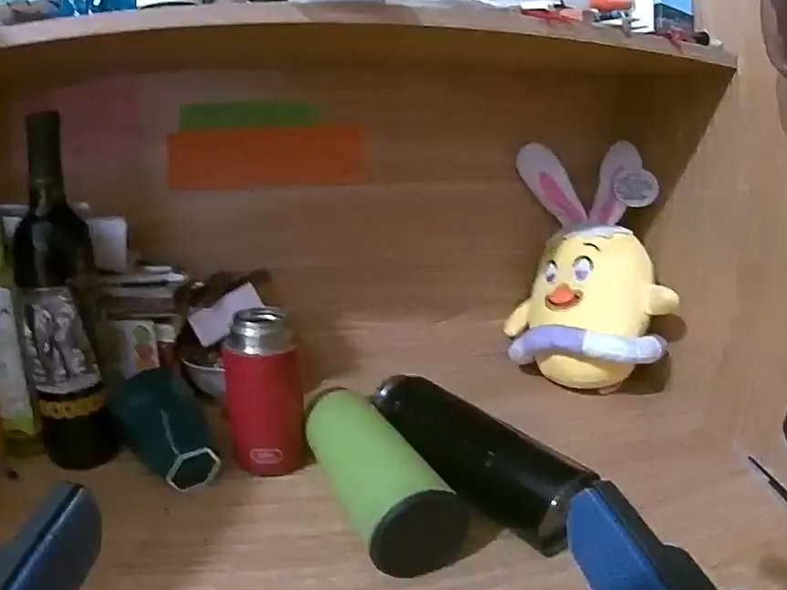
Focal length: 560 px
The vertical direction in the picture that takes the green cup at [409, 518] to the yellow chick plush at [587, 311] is up.
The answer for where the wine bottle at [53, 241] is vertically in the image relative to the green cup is up.
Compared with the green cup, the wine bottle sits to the left in the photo.
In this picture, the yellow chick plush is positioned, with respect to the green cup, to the right.
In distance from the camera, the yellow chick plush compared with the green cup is farther.
